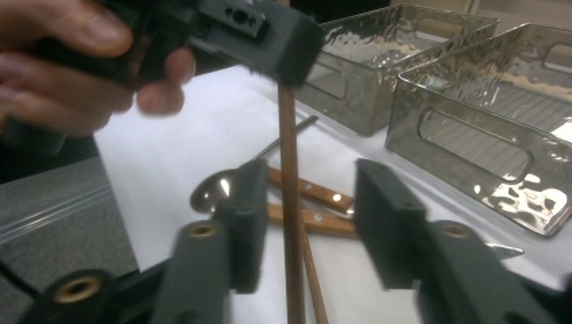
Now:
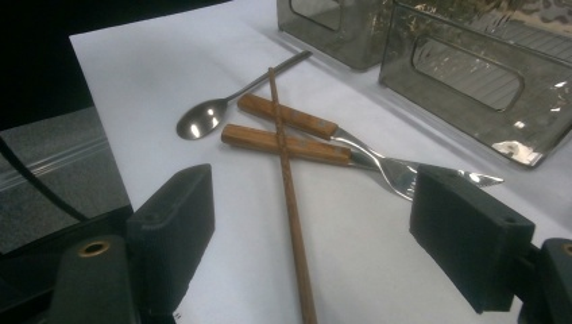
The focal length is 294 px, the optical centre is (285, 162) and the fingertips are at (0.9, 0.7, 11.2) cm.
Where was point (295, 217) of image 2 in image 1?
[320, 301]
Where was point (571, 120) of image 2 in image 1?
out of view
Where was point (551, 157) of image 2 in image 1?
[567, 227]
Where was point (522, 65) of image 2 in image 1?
[528, 141]
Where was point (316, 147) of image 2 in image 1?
[333, 222]
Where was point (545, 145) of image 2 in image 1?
[560, 216]
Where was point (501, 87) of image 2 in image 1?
[509, 157]
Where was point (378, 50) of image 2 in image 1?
[383, 116]
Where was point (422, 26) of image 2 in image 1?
[426, 100]
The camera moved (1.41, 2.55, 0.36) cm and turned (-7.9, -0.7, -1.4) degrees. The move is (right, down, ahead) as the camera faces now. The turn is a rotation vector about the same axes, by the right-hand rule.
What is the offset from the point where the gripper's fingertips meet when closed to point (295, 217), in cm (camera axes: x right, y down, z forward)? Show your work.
Match in image 1: (320, 301)
Lens distortion: small
With the camera's turn undone = (320, 301) rotated by (7.9, 0.7, 1.4) degrees = (319, 255)
Shift in y = 255 - 217 = 38 px
Pixels from centre = 255 - 162 = 93 px
Depth = (focal length × move down - pixels from centre × move ahead) / shift = (294 × 2.55 - 93 × 0.36) / 38 = (749.7 - 33.48) / 38 = 716.22 / 38 = 18.8 cm
Right of the camera = (x - centre x) × depth / focal length = (295 - 285) × 18.8 / 294 = 0.6 cm
Down from the camera = (y - centre y) × depth / focal length = (217 - 162) × 18.8 / 294 = 3.5 cm
From the fingertips = (right, down, depth) - fingertips = (0.6, 3.5, 18.8) - (0.9, 0.7, 11.2) = (-0.3, 2.8, 7.6) cm
Between the fingers? no
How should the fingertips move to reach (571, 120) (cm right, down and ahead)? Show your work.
Match in image 1: out of view, so can't triangulate
Depth ≈ 17.7 cm
Right of the camera = (x - centre x) × depth / focal length = (571 - 285) × 17.7 / 294 = 17.2 cm
Down from the camera = (y - centre y) × depth / focal length = (120 - 162) × 17.7 / 294 = -2.5 cm
From the fingertips = (right, down, depth) - fingertips = (17.2, -2.5, 17.7) - (0.9, 0.7, 11.2) = (16.3, -3.2, 6.5) cm
Between the fingers? no
